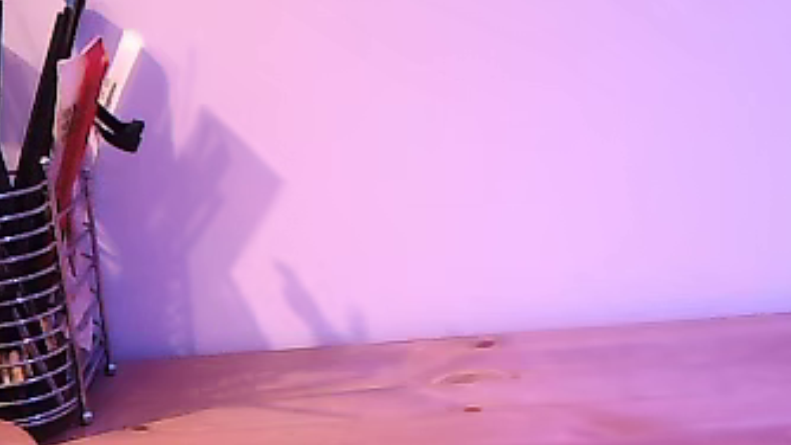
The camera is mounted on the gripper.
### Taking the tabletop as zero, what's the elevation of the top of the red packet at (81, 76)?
Its top is 21.3 cm up.

